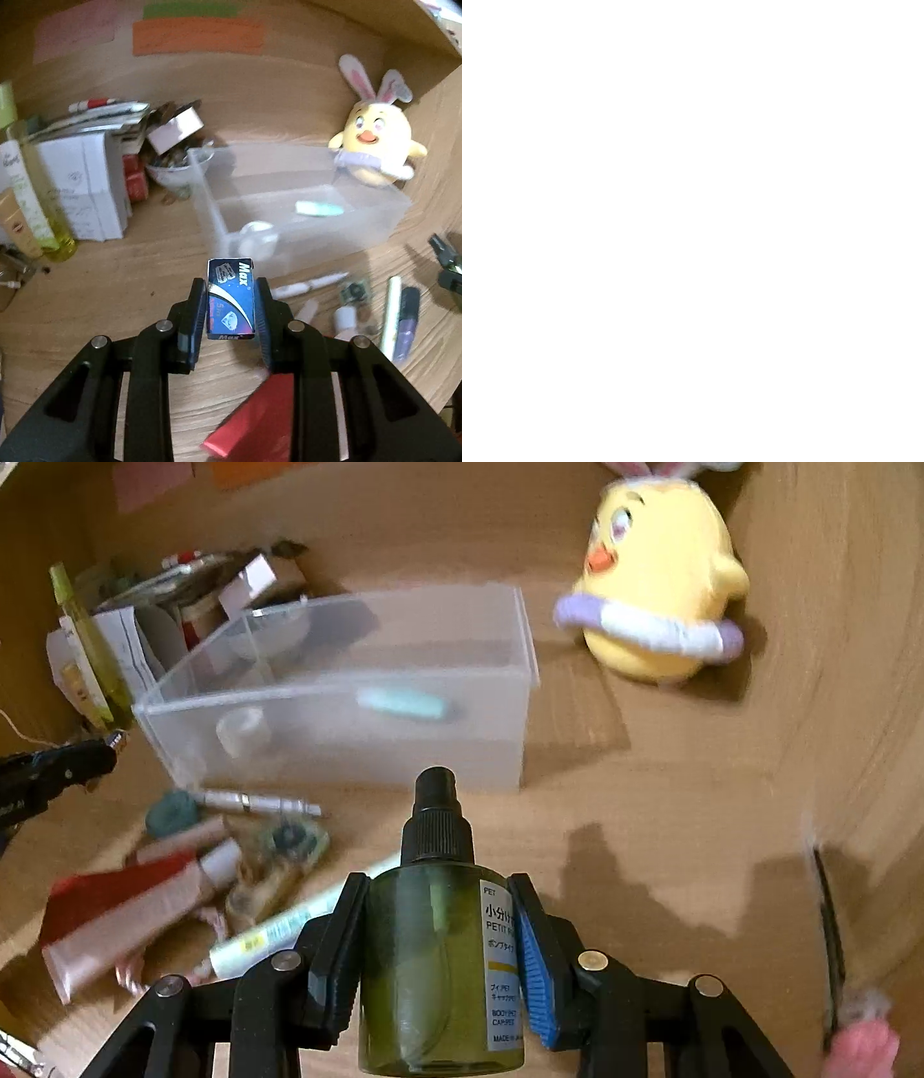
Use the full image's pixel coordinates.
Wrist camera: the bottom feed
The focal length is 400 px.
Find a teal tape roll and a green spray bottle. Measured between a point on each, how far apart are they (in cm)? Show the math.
Teal tape roll: pixel (174, 812), depth ≈ 22.6 cm
Green spray bottle: pixel (435, 939), depth ≈ 8.5 cm
Difference across the image ≈ 17.5 cm
Depth difference = 22.6 − 8.5 = 14.1 cm
Total distance = √(difference across the image² + depth difference²) = √(17.5² + 14.1²) = 22.5 cm
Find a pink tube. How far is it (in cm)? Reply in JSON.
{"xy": [138, 927], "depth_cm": 15.3}
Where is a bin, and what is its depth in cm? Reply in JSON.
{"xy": [338, 719], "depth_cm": 20.6}
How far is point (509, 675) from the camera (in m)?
0.175
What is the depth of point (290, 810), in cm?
22.5
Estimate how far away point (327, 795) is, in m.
0.244
